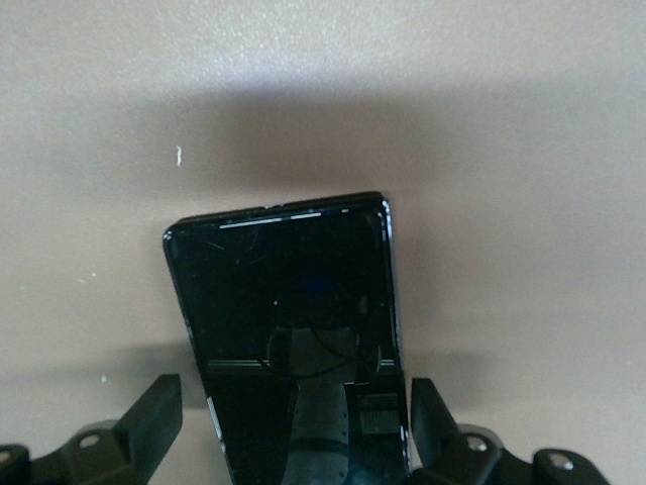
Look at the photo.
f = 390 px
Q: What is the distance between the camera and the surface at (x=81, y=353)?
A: 5.7 in
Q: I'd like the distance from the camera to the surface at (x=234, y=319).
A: 5.1 in
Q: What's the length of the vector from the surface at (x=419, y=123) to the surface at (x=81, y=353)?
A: 5.7 in
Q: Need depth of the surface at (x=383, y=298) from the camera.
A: 5.0 in
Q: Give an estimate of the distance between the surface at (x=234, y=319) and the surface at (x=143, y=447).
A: 1.8 in
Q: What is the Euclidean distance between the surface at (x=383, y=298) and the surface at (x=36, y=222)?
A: 4.6 in
